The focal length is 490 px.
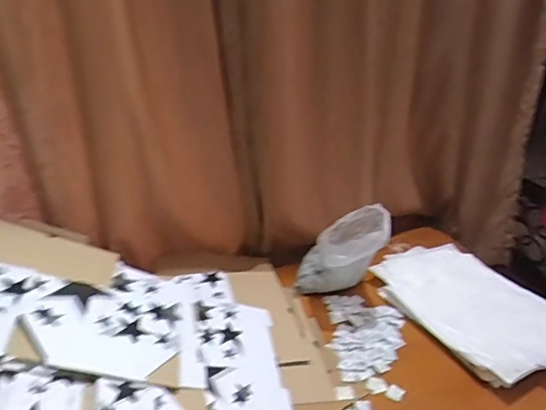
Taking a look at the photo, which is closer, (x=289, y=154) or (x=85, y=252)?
(x=85, y=252)

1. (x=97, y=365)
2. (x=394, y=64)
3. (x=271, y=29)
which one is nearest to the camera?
(x=97, y=365)

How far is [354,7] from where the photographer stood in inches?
39.43

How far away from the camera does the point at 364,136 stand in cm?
117.2

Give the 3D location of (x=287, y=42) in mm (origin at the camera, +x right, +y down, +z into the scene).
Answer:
(30, -340, 1025)

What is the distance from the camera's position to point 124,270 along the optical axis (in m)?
1.04

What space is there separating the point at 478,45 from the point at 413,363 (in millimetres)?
744

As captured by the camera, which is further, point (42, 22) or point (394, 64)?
point (394, 64)

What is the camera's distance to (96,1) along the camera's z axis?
33.63 inches

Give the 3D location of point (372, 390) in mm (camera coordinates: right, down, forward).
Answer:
(200, 373, 988)

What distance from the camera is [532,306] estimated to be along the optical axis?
42.93 inches

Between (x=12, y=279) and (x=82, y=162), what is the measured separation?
27.9 centimetres

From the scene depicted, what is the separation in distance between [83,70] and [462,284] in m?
0.97

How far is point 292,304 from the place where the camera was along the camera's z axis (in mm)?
1131

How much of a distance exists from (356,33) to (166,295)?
679 mm

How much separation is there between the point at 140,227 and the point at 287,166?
0.39 meters

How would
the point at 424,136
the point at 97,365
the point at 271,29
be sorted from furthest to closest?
the point at 424,136, the point at 271,29, the point at 97,365

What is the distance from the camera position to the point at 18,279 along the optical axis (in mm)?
854

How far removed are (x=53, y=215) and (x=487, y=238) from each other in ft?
4.06

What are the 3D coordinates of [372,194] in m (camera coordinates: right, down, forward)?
(0.257, -0.028, 1.259)

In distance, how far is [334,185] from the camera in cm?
123.3

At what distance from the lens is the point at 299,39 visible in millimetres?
1026

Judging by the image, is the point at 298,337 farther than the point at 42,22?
Yes
